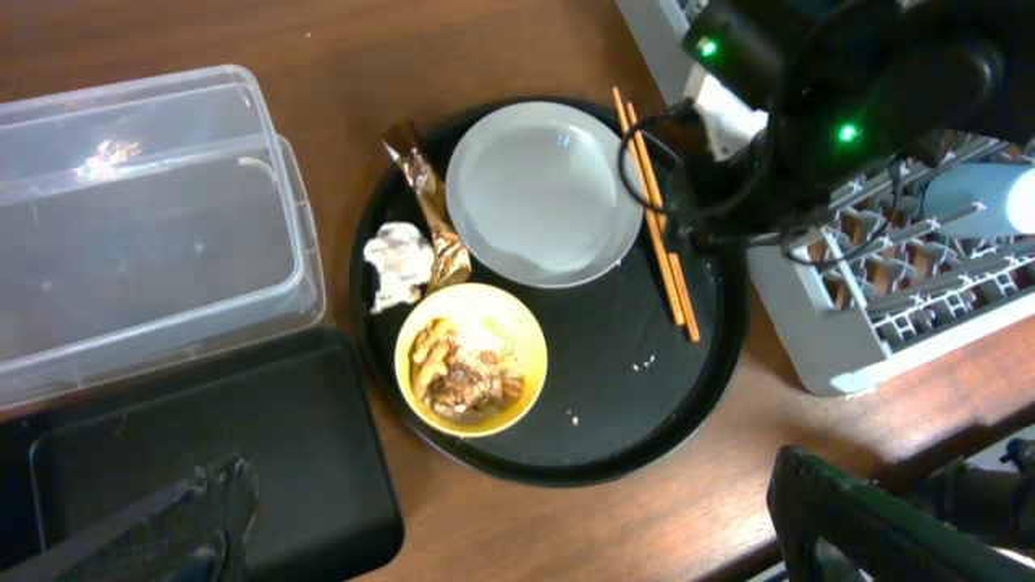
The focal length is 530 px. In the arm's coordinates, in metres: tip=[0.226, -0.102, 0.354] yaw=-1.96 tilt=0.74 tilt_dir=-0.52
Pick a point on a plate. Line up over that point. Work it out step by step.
Plate: at (544, 215)
Where the gripper would land: (464, 449)
Error right in the image ~ 0.068 m
Error up in the image ~ 0.215 m
Image right, in the arm's axes = (cos(yaw), sin(yaw)) = (cos(-1.96), sin(-1.96)) = (-0.379, -0.925)
Image up, in the arm's axes = (-sin(yaw), cos(yaw)) = (0.925, -0.379)
Move = error right * image right + error up * image up = 0.068 * (-0.379, -0.925) + 0.215 * (0.925, -0.379) = (0.173, -0.144) m
New position = tip + move = (0.226, -0.102) + (0.173, -0.144) = (0.399, -0.246) m
Distance to move = sqrt(0.173**2 + (-0.144)**2) = 0.225 m
Lined up before the move (within 0.02 m)? 0.225 >= 0.02, so no
